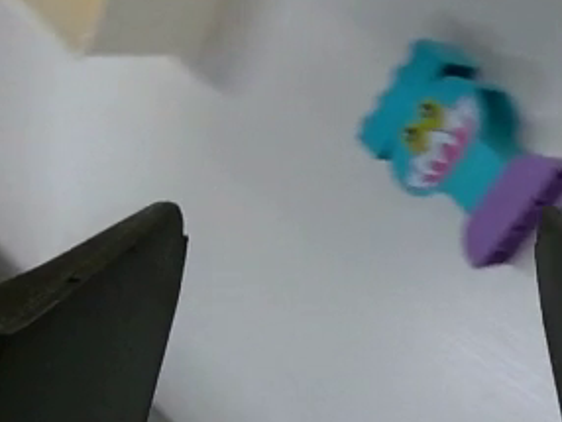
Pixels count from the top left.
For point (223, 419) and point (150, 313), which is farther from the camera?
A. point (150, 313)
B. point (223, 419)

B

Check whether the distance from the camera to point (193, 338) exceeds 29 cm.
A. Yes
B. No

A

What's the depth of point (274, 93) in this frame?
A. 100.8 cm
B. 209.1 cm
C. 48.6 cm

C

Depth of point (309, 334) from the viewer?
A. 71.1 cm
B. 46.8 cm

B

